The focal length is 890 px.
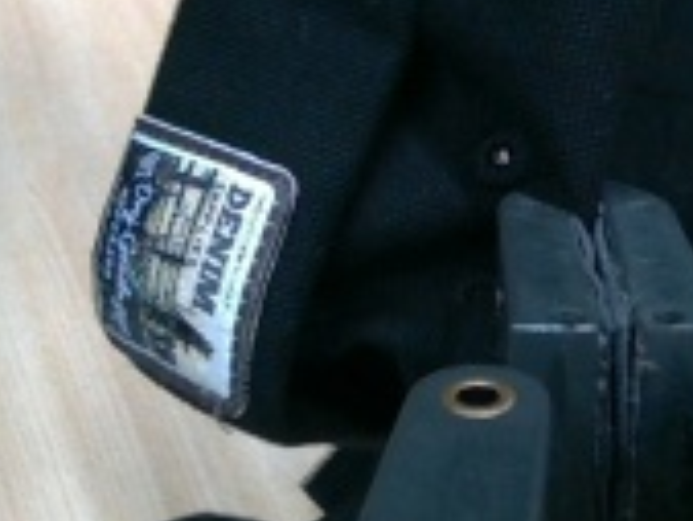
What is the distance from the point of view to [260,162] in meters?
0.103

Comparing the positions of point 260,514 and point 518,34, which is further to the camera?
point 260,514

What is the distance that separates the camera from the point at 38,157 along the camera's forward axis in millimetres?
255

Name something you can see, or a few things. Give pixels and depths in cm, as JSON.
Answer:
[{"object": "woven label", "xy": [190, 264], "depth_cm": 11.0}]

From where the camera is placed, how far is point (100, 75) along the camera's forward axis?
0.271m

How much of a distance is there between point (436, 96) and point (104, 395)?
0.134m

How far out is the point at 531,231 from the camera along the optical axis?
94 millimetres

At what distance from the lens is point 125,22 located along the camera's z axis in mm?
283

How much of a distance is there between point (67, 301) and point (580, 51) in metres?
0.167

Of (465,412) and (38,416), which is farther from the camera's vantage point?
(38,416)

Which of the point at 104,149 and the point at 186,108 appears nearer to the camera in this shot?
the point at 186,108

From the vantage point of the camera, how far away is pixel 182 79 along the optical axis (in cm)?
10.8

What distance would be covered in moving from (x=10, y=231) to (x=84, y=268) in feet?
0.077

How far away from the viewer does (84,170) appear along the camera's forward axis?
0.251 m

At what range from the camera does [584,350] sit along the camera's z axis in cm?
7.7

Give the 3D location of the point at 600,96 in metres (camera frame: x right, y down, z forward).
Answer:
(0.028, -0.018, 0.094)

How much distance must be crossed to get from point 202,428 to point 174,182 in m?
0.108

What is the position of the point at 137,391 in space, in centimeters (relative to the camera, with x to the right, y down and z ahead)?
(-4.6, 2.9, 21.4)
